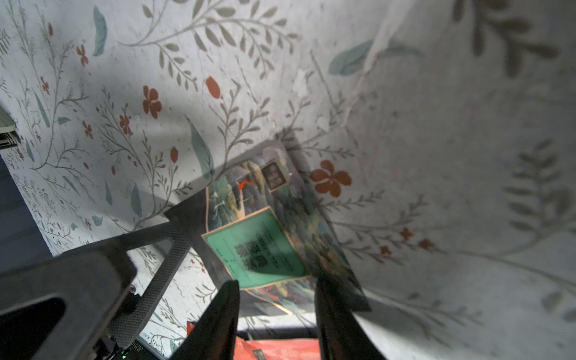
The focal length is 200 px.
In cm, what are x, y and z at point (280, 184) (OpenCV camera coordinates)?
(0.0, 0.3, 8.6)

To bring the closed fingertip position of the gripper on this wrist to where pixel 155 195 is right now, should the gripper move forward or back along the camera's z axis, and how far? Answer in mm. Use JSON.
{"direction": "forward", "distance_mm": 47}

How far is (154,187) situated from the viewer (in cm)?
14.0

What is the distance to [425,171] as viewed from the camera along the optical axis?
62 mm

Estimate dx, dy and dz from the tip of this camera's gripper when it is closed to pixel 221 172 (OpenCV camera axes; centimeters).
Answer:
(-3.0, -5.3, 0.9)

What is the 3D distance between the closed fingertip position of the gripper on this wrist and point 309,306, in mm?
20

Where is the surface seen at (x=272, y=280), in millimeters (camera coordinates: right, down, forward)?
(-3, 51, 105)

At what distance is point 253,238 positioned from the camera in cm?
10.1

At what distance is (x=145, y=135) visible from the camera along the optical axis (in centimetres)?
12.5

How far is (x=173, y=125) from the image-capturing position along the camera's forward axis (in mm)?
111

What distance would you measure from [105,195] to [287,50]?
0.675 ft

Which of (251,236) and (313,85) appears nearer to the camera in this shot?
(313,85)

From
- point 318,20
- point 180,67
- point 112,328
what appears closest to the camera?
point 318,20

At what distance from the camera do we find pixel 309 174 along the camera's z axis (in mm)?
80

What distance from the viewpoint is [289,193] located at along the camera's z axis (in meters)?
0.085

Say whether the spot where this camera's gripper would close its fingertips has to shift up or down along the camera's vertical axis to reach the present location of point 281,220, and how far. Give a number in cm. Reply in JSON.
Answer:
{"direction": "up", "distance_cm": 3.2}

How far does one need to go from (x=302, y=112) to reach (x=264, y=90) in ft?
0.058

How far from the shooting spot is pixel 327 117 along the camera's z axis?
2.78 inches

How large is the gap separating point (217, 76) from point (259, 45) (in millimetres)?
24

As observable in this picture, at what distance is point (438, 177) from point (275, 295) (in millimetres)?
92

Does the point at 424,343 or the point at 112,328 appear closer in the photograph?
the point at 424,343

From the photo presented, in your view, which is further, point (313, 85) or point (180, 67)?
point (180, 67)

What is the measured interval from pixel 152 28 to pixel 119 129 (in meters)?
0.074

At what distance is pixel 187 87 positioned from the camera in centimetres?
9.7

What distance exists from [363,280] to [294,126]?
0.066 meters

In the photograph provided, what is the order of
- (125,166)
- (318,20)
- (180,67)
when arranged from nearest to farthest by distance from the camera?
1. (318,20)
2. (180,67)
3. (125,166)

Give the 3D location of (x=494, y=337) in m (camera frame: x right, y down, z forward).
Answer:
(0.072, 0.050, 0.067)
